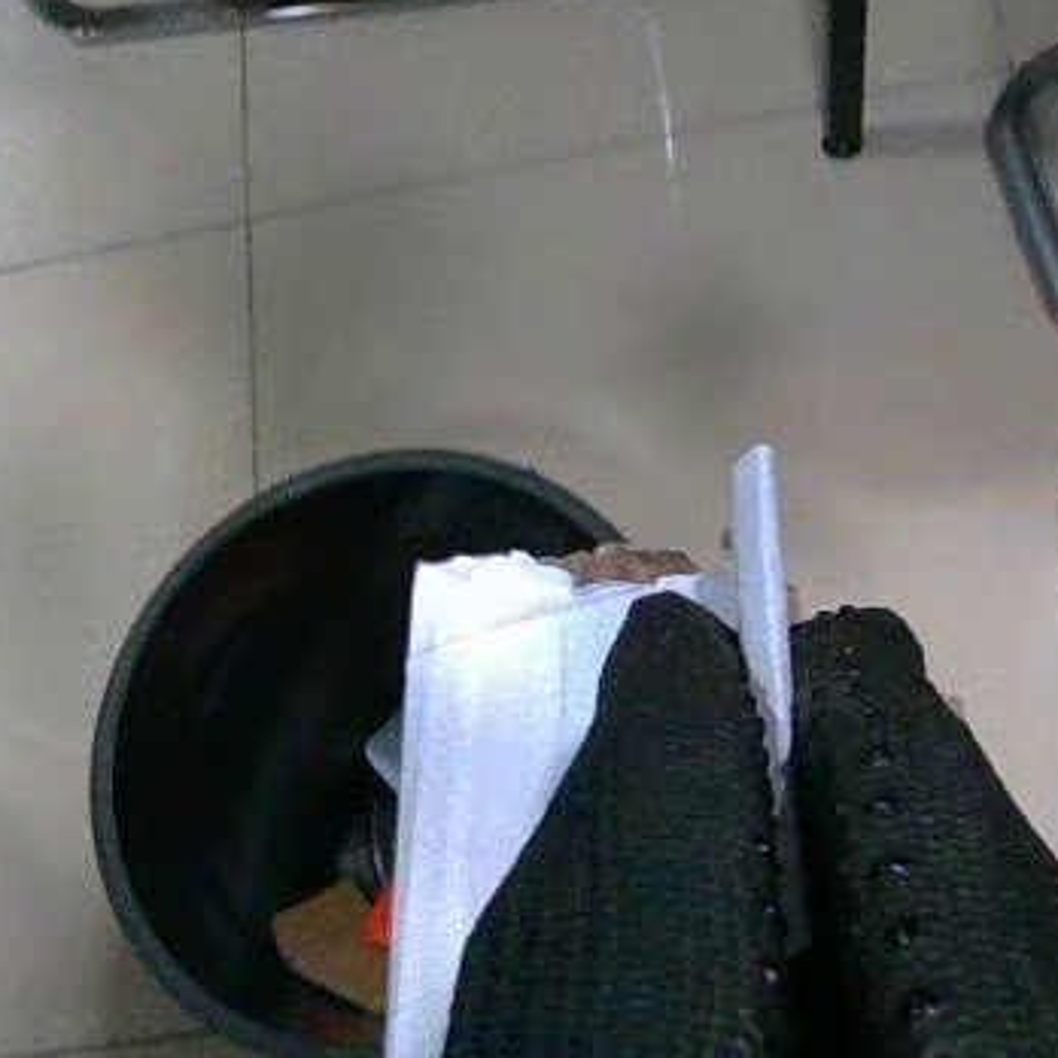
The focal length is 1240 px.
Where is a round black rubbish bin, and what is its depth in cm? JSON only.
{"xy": [256, 676], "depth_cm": 58.8}
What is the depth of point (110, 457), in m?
0.82
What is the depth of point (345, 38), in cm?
89.7
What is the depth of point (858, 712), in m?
0.08
